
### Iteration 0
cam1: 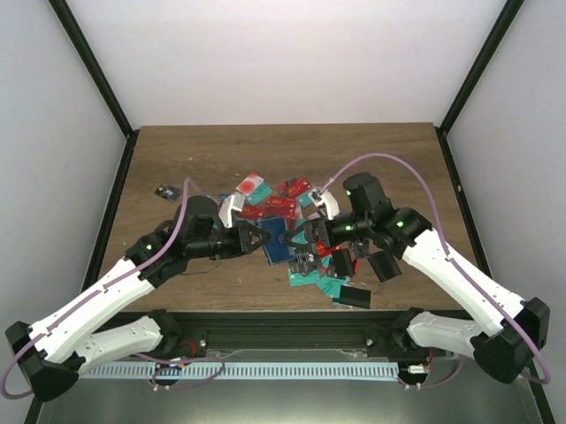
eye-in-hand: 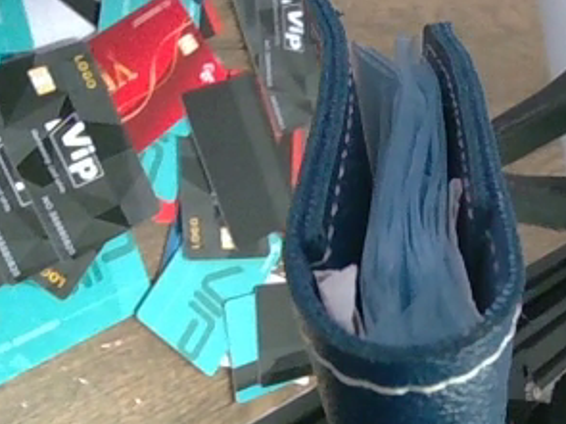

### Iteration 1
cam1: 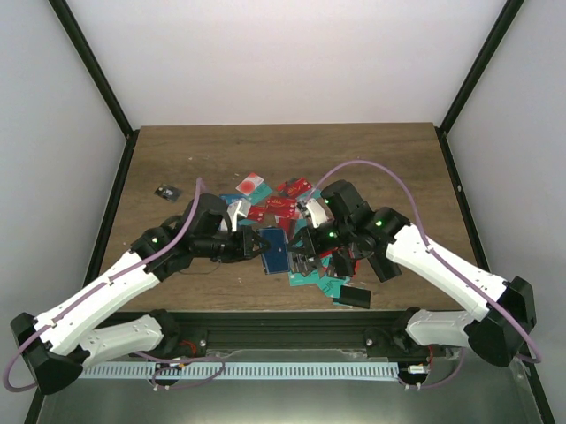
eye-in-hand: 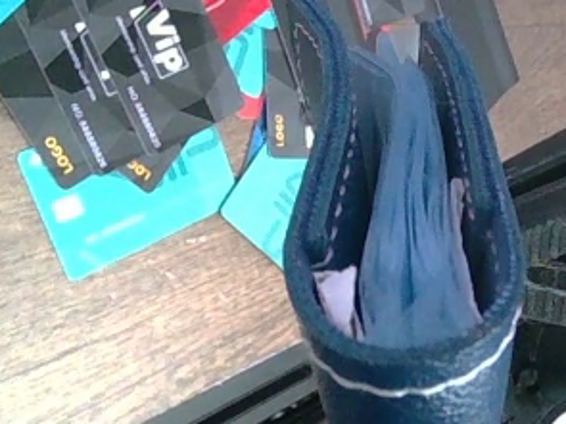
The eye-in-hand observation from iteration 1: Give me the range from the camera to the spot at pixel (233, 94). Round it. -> About 35 cm.
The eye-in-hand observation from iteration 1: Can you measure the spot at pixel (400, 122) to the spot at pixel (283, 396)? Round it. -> About 32 cm.
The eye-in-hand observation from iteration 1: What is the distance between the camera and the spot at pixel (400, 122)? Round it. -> About 8 cm.
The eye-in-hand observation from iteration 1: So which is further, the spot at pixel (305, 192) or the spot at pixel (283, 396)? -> The spot at pixel (283, 396).
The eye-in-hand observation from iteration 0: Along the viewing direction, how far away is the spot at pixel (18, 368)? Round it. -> About 33 cm.
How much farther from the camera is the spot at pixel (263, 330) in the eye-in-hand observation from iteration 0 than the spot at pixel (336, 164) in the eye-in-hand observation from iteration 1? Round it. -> 34 cm.
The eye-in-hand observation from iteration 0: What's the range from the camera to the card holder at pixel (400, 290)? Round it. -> About 6 cm.
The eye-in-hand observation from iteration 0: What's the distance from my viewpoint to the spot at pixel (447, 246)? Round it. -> About 7 cm.
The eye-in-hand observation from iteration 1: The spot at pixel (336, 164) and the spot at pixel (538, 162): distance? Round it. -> About 8 cm.
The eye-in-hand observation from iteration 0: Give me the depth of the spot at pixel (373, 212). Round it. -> About 7 cm.
